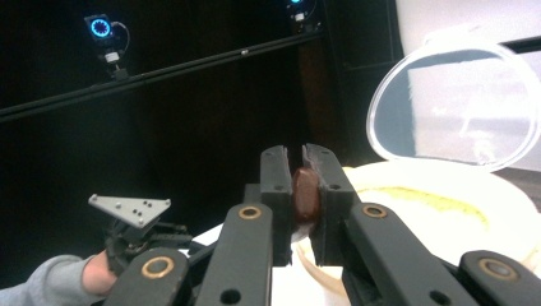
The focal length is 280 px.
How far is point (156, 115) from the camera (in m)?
1.179
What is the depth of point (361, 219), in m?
0.068
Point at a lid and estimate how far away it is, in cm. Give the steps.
Position in the image: (453, 111)
Edge pixels: (450, 159), (463, 36)
Apparent span = √((463 - 450)² + (159 - 36)²) = 124 px
Real span ≈ 11.9 cm
Distance = focal length × real span / apparent span = 280 × 11.9 / 124 = 26.9 cm
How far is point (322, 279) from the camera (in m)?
0.216
